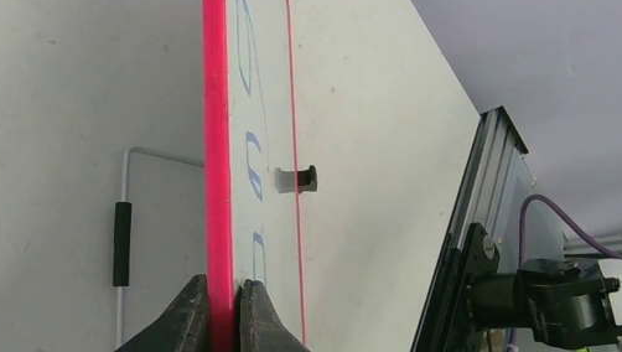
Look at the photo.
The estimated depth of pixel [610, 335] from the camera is 52 cm.
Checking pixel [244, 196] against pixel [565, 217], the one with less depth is pixel [244, 196].
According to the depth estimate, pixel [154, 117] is 37 cm from the camera.
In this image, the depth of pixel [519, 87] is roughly 79 cm.
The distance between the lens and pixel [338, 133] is 52 cm.
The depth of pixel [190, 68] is 40 cm.
